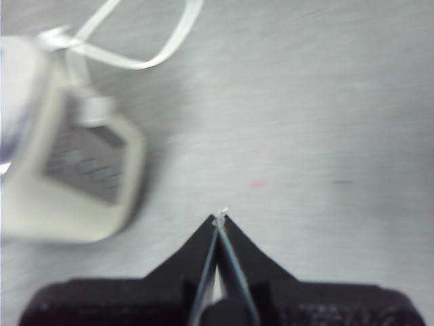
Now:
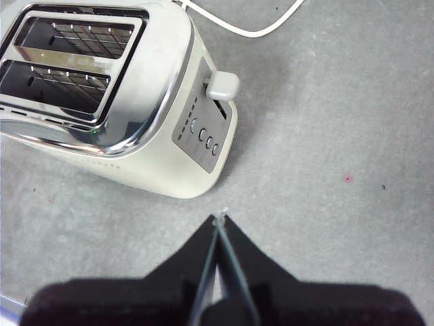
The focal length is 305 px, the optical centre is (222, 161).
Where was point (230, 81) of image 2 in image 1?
[100, 105]
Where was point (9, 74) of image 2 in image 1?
out of view
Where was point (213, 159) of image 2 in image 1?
[114, 192]
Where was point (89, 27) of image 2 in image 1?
out of view
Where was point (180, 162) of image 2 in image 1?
[65, 201]
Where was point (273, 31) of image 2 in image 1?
[165, 59]
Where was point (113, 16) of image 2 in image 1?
out of view
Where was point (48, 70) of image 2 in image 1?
out of view
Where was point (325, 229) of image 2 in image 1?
hidden
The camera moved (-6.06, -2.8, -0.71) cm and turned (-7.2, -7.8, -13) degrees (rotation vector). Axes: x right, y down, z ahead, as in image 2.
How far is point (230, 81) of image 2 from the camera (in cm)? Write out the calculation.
Match in image 1: (100, 105)
Lens distortion: small
Corrected for the turn = (100, 105) rotated by (7.2, 7.8, 13) degrees = (162, 46)
Shift in x = 162 - 230 = -68 px
Pixels from centre = 162 - 222 = -60 px
Depth = (focal length · move right - pixels from centre · move ahead) / shift = (305 · (-6.06) - (-60) · (-0.71)) / (-68) = (-1848.3 - 42.6) / (-68) = -1890.9 / (-68) = 27.8 cm
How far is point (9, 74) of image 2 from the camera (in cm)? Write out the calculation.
Match in image 1: out of view, so can't triangulate
Depth ≈ 31.3 cm
